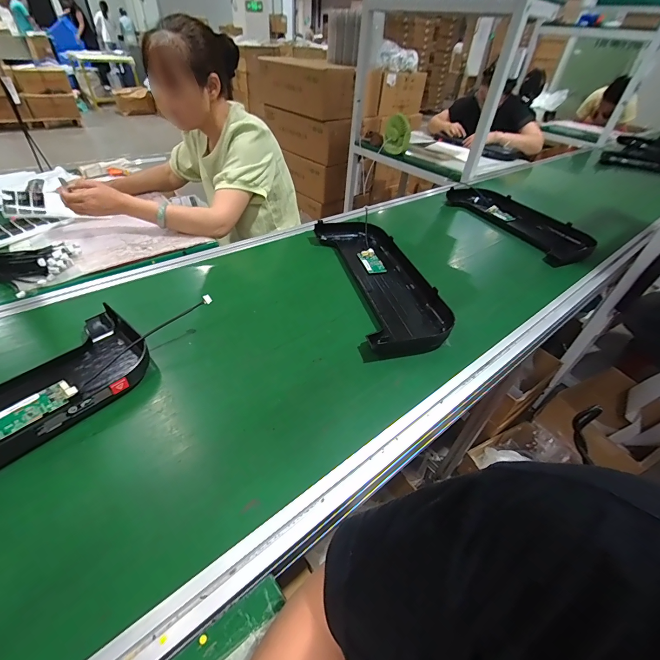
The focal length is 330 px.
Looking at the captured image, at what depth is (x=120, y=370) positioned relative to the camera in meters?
0.546

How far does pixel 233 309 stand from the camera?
26.74 inches

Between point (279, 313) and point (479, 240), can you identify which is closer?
point (279, 313)

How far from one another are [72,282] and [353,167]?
171.2 centimetres

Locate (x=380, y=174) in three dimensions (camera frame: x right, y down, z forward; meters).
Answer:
(0.406, -1.247, 2.664)

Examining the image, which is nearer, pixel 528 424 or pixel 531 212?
pixel 531 212

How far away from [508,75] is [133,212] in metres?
1.361

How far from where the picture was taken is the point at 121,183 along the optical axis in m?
1.079

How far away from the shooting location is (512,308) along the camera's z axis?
2.552ft

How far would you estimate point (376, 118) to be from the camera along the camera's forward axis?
216.5 centimetres

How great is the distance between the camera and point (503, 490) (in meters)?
0.178

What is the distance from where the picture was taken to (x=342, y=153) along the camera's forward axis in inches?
79.59

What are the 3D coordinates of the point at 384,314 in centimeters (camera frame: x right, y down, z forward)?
(11.6, -3.2, 70.1)

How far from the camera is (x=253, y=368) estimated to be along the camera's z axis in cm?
56.2

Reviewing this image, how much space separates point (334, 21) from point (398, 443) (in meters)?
2.470

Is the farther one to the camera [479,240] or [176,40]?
[479,240]

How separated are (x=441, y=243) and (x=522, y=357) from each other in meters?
0.457

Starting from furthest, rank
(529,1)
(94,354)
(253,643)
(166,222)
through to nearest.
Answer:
(529,1)
(166,222)
(94,354)
(253,643)

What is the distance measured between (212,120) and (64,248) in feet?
1.638

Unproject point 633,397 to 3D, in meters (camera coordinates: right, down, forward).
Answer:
(1.156, 0.256, 1.263)

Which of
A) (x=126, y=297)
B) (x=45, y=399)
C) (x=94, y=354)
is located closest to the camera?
(x=45, y=399)

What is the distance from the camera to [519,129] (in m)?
1.749

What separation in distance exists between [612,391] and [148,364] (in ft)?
5.286
